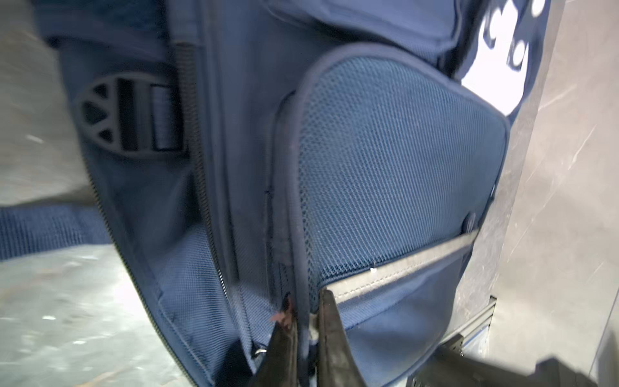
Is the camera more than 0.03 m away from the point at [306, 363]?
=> Yes
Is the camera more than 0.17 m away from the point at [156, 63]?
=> No
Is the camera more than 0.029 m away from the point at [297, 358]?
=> Yes
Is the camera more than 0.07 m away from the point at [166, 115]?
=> Yes
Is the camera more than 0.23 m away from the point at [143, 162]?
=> No
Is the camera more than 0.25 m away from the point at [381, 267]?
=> No
